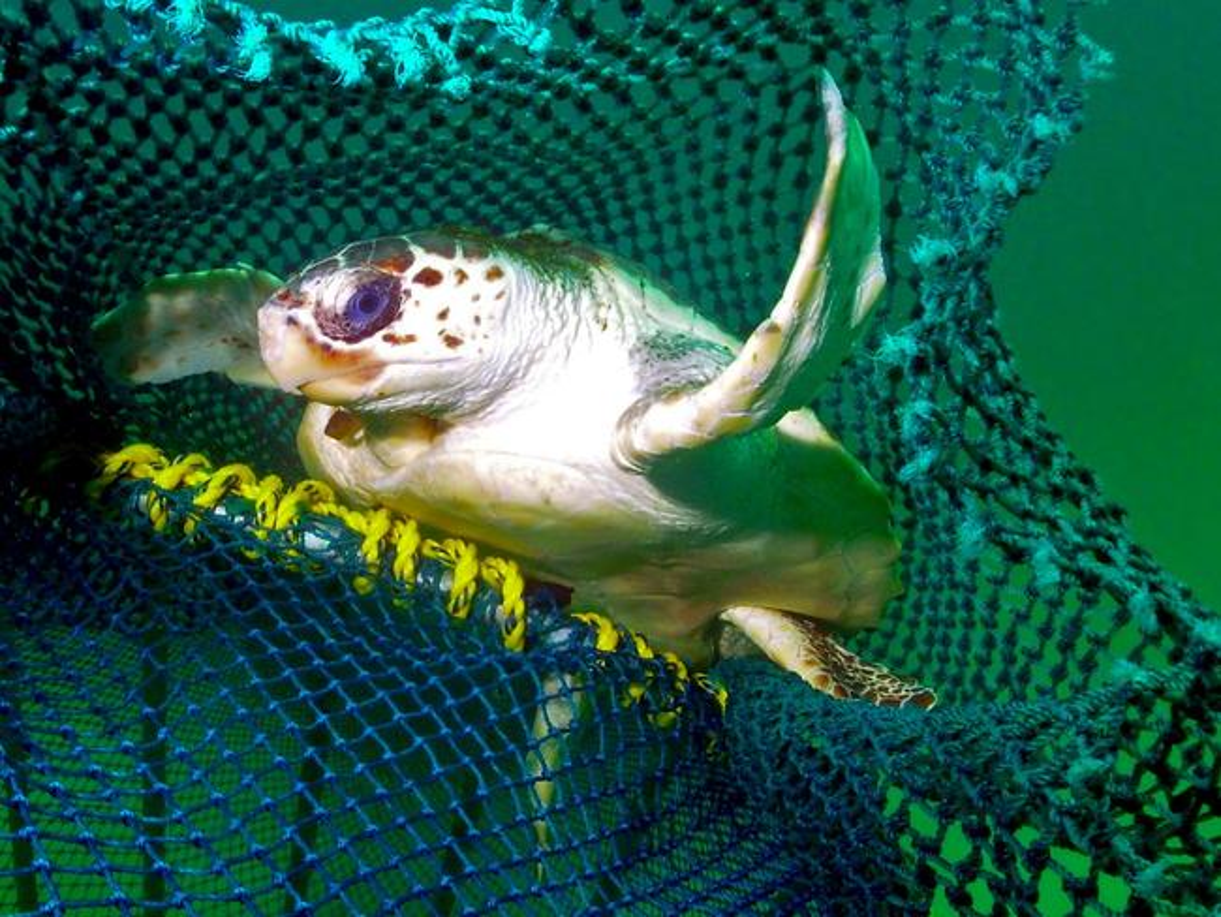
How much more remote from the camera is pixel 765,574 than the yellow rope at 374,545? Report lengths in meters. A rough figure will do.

Roughly 0.11 m

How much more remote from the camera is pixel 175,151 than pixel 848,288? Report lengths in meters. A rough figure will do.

Roughly 0.10 m

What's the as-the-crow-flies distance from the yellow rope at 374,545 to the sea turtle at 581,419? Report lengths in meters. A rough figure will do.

Roughly 0.12 m

